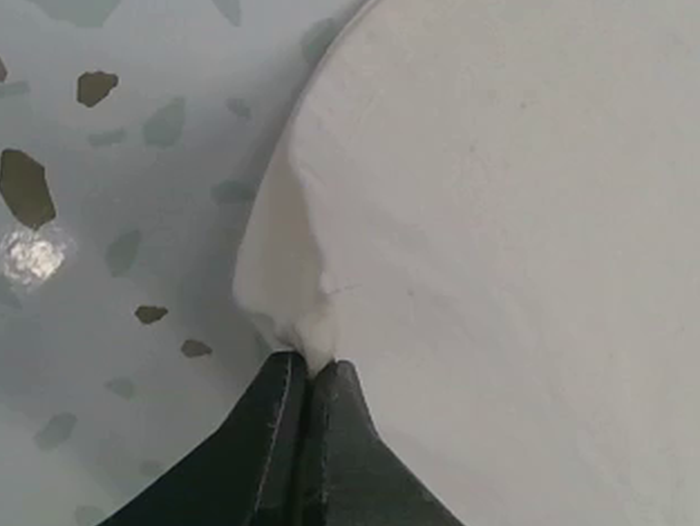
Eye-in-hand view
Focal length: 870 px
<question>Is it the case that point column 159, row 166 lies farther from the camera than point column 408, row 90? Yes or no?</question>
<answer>No</answer>
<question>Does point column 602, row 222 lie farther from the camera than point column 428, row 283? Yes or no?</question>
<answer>Yes</answer>
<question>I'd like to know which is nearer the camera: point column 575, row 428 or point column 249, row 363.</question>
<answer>The nearer one is point column 249, row 363.</answer>
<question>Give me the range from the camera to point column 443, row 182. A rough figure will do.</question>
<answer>The depth is 29cm.</answer>
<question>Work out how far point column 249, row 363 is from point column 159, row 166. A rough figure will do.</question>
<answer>Best guess: 6cm.</answer>
